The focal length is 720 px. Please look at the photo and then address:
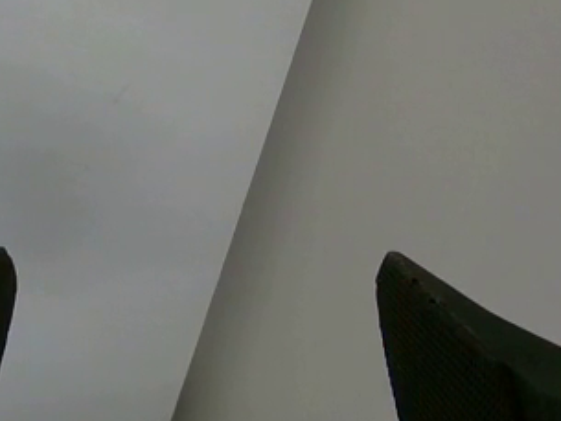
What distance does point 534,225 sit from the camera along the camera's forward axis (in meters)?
0.386

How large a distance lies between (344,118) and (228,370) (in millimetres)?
185

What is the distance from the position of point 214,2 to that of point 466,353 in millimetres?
338

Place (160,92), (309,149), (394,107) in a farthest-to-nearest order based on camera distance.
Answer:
(309,149)
(394,107)
(160,92)

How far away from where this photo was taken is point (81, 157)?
0.370 metres

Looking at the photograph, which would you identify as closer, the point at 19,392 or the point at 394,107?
the point at 19,392

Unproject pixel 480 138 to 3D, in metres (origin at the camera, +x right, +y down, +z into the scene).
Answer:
(0.111, -0.040, 0.410)

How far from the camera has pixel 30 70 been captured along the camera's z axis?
0.333 m

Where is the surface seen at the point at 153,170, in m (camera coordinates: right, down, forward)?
(-0.073, -0.023, 0.407)

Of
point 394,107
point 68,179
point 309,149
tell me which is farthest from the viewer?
point 309,149

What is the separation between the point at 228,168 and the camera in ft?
1.474

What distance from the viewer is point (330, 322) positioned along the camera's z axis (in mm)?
457

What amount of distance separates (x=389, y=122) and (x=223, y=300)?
16.1cm

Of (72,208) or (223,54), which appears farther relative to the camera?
(223,54)

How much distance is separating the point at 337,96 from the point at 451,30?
8.4cm

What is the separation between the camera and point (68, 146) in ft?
1.187

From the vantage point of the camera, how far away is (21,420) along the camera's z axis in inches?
15.56

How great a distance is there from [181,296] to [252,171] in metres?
0.091

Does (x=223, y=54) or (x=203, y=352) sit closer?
(x=223, y=54)

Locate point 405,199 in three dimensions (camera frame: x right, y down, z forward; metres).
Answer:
(0.073, -0.007, 0.436)

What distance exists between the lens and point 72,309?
39.7 cm

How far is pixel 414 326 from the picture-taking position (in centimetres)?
12.2

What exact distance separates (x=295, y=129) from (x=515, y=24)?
15.0cm
